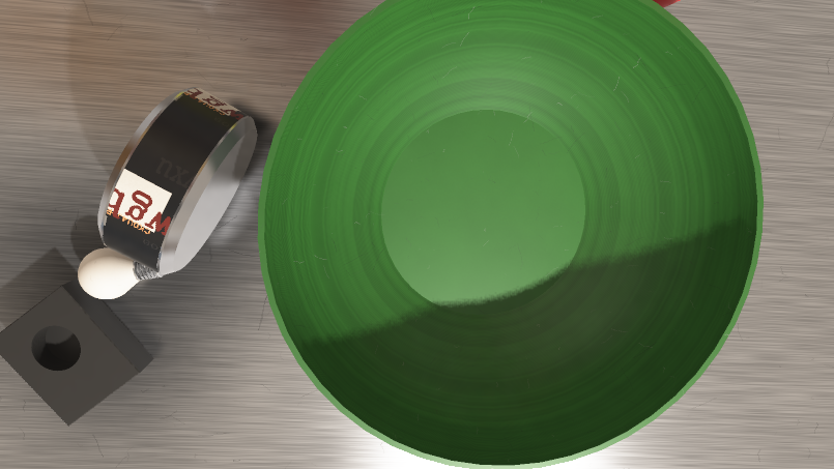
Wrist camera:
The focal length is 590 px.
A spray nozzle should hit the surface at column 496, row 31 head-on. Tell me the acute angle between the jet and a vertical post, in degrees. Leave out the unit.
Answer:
50
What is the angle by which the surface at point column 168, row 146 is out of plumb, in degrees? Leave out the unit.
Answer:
64
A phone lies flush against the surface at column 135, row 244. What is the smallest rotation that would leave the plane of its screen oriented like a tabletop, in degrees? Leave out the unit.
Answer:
40
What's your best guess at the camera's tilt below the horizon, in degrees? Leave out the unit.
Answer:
80
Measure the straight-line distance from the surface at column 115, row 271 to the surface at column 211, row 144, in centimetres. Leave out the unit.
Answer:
11
